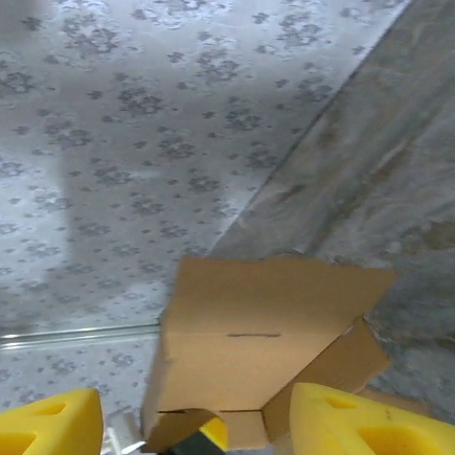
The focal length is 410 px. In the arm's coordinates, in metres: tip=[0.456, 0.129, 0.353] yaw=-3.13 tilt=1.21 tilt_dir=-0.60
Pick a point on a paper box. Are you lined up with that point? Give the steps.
Paper box: at (251, 328)
Where the gripper would land if lowered straight down: right of the image
Gap right in the image ≈ -0.159 m
Gap up in the image ≈ 0.005 m
Image right, in the arm's axes = (cos(yaw), sin(yaw)) = (cos(-3.13), sin(-3.13)) = (-1.000, -0.012)
Image up, in the arm's axes = (-sin(yaw), cos(yaw)) = (0.012, -1.000)
Move = gap right × image right + gap up × image up = -0.159 × (-1.000, -0.012) + 0.005 × (0.012, -1.000) = (0.159, -0.003) m
Target = tip + move = (0.456, 0.129) + (0.159, -0.003) = (0.615, 0.126) m
Length of the move = √(0.159² + (-0.003)²) = 0.159 m
Lined up (within 0.02 m)? 0.159 ≥ 0.02, so no
